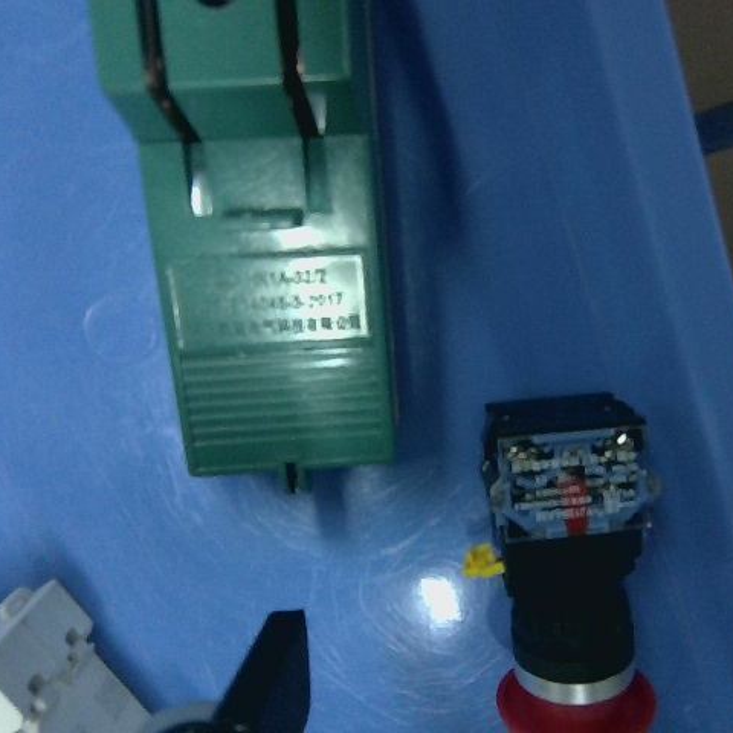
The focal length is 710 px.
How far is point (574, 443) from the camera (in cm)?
15.4
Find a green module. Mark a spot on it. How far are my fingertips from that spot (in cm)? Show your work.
Where the fingertips would meet: pixel (517, 623), depth ~ 16.0 cm
Green module: pixel (242, 98), depth ~ 11.7 cm
Forward = object depth - fingertip depth = 11.7 - 16.0 = -4.3 cm
Right of the fingertips ~ -4.9 cm
Down from the fingertips ~ -10.2 cm
Total distance = sqrt(forward**2 + right**2 + down**2) = sqrt((-4.3)**2 + (-4.9)**2 + (-10.2)**2) = 12.1 cm
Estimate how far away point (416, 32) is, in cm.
15.5
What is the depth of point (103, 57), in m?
0.113
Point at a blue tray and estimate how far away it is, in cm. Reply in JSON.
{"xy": [561, 266], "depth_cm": 16.9}
